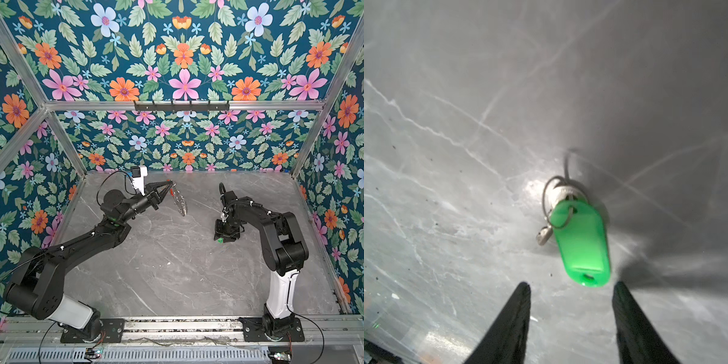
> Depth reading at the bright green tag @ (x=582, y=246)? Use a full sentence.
From the viewpoint of this photo, the bright green tag @ (x=582, y=246) is 3.4 inches away.
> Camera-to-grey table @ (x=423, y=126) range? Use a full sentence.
The distance between the lens and the grey table @ (x=423, y=126) is 3.9 inches.
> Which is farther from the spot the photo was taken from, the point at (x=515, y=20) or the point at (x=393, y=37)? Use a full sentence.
For the point at (x=515, y=20) versus the point at (x=393, y=37), the deeper object is the point at (x=393, y=37).
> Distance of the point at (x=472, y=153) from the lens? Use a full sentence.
The depth of the point at (x=472, y=153) is 3.7 inches.
